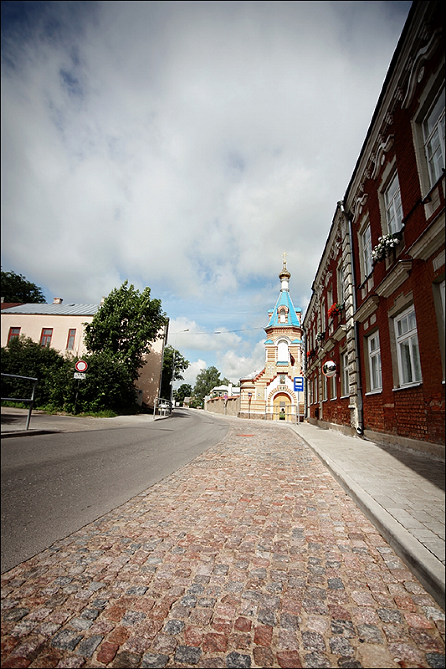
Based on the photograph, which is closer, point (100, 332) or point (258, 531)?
point (100, 332)

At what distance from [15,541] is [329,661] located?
4.80ft

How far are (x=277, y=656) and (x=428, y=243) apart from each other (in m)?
1.87

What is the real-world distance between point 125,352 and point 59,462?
88cm

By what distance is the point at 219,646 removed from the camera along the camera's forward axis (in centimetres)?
168

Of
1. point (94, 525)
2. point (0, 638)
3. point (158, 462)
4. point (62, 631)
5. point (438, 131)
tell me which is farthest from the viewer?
point (158, 462)

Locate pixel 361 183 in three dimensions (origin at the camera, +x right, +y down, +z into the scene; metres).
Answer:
(3.71, -4.03, 9.52)

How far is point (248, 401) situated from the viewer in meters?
36.7

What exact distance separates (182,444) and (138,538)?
20.1 ft

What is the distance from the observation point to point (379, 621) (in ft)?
6.37

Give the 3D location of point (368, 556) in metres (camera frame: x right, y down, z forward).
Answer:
(1.15, 1.76, 2.81)

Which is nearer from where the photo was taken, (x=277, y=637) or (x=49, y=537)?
(x=277, y=637)

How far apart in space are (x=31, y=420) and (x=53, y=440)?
9.3 inches

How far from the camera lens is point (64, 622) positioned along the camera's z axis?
1.77 m

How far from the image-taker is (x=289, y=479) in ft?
18.5

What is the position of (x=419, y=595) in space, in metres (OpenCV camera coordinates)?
(1.23, 1.63, 2.22)

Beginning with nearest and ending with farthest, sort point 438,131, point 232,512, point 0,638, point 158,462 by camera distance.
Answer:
point 438,131 → point 0,638 → point 232,512 → point 158,462

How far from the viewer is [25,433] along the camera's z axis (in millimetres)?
1179

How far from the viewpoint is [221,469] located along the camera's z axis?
6.36 m

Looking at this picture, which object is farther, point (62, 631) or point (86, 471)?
point (62, 631)

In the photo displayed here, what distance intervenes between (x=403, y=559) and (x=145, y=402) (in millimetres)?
2238

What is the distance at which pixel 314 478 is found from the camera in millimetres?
5703

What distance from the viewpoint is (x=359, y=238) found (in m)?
10.6
